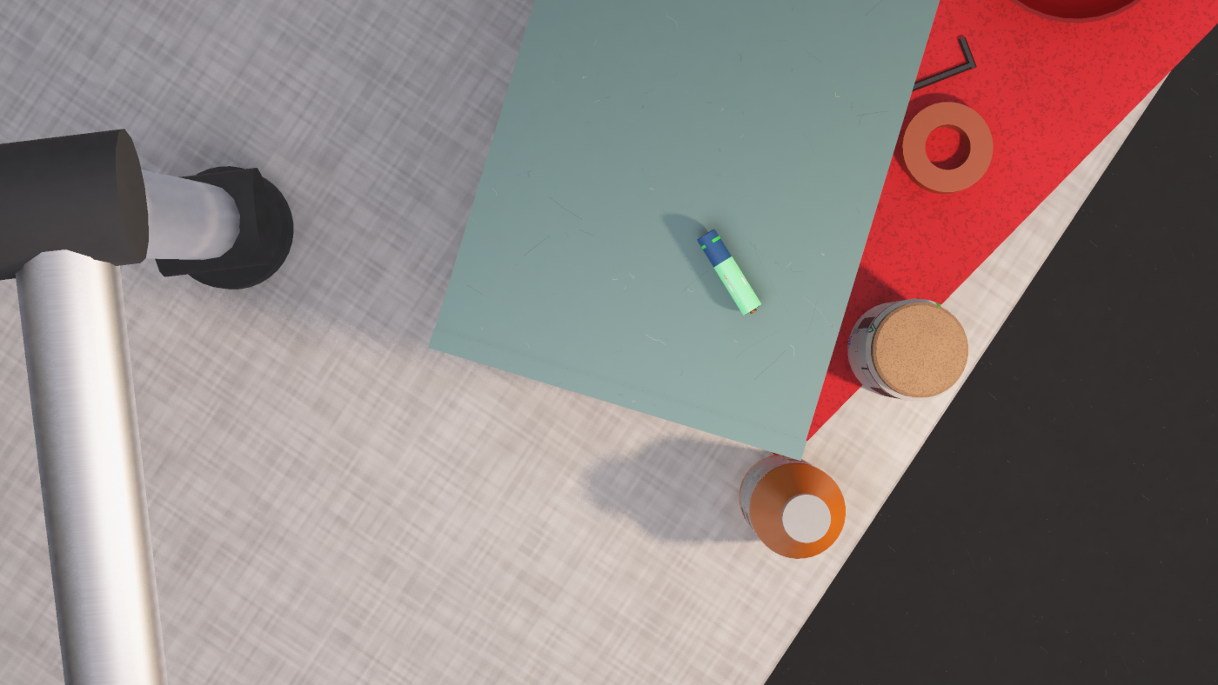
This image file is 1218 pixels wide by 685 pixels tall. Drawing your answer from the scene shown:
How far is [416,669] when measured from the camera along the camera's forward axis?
5.130 feet

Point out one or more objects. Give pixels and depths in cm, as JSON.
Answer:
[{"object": "hex key", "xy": [952, 70], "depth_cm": 155.8}]

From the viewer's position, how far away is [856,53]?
1.089m

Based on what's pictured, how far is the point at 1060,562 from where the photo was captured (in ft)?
8.028

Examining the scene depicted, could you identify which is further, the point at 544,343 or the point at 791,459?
the point at 791,459

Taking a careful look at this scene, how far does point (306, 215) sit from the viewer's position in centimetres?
156.4

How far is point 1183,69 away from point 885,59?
1.458 metres

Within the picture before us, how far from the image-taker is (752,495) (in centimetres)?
143.7

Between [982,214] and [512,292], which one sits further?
[982,214]

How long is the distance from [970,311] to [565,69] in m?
0.562

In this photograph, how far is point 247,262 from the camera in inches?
57.54

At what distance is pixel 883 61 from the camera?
1089 mm

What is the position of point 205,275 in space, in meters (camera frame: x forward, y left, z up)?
(1.529, 0.280, 0.046)

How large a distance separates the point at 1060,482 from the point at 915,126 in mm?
997

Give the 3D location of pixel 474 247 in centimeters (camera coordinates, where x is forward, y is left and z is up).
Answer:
(108.9, 6.7, 4.7)

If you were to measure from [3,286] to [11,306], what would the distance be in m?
0.016

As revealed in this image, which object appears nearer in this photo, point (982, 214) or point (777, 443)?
point (777, 443)

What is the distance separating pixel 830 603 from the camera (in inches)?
96.33
